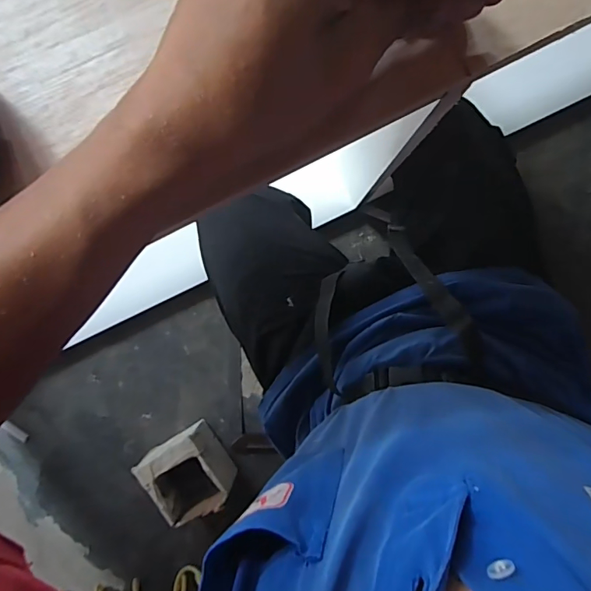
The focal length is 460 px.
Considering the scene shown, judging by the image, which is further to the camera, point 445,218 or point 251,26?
point 445,218

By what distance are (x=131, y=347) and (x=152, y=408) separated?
0.123 meters

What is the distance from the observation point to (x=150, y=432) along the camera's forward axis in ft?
2.836

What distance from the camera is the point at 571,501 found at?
0.743 feet

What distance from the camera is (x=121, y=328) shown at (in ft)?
2.788

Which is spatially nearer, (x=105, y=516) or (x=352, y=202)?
(x=352, y=202)

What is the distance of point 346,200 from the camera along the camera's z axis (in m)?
0.777

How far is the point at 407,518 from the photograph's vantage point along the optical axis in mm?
240

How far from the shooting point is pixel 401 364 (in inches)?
17.74

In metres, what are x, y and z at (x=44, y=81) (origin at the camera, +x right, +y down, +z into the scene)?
(-0.117, -0.100, 0.215)

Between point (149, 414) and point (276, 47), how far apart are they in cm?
82.7

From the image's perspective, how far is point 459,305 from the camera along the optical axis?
1.531ft

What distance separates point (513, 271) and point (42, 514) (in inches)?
37.34

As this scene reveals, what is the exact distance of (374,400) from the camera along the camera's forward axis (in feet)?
1.338

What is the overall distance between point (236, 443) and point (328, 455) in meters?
0.549

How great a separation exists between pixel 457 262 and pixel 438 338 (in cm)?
11.7

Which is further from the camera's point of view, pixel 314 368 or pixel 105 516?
pixel 105 516

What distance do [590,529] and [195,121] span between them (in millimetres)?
244

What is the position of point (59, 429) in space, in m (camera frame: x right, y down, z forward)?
(-0.454, 0.258, 0.879)

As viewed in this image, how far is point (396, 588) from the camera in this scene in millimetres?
201

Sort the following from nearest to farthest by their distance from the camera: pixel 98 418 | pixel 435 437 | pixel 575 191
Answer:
1. pixel 435 437
2. pixel 575 191
3. pixel 98 418

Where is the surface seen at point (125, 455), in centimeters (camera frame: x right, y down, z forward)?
(-32.6, 30.7, 87.7)

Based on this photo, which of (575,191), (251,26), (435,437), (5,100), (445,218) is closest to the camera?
(251,26)
